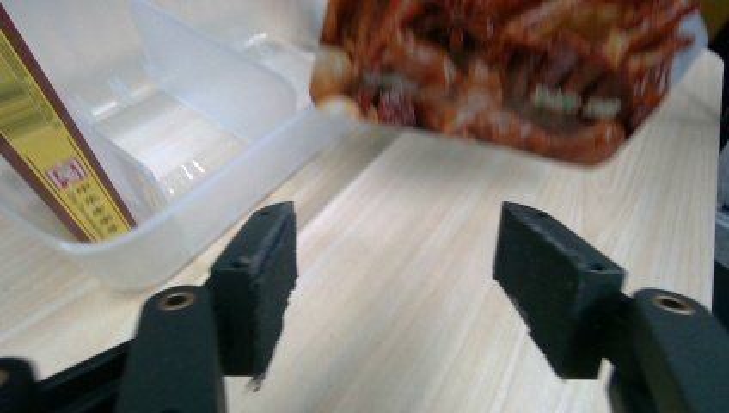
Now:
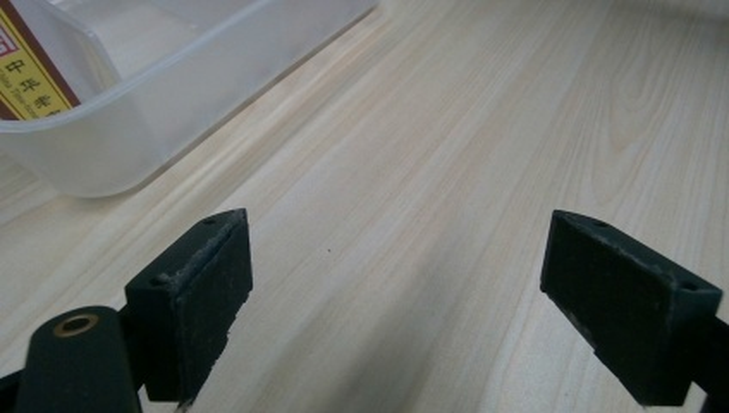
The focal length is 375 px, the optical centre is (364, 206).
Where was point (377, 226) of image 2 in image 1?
[373, 313]
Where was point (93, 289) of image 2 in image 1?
hidden
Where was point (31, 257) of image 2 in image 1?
[76, 342]
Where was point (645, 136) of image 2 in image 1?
[615, 224]
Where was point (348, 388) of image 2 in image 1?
out of view
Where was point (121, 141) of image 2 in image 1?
[161, 247]
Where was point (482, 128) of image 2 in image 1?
[468, 219]
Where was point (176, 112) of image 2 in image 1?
[206, 219]
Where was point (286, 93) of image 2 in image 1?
[296, 189]
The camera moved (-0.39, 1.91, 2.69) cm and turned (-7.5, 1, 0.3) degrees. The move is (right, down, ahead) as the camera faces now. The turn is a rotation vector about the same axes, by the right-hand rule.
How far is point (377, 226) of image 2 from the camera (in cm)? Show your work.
In image 1: (373, 313)
Lens distortion: small
Corrected for the turn = (373, 313) rotated by (7.5, -1, -0.3) degrees = (367, 261)
Shift in y = 261 - 226 = 35 px
Pixels from centre = 261 - 206 = 55 px
Depth = (focal length × move down - pixels from centre × move ahead) / shift = (375 × 1.91 - 55 × 2.69) / 35 = (716.25 - 147.95) / 35 = 568.3 / 35 = 16.2 cm
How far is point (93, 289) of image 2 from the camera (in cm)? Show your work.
In image 1: hidden, so can't triangulate
Depth ≈ 13.1 cm
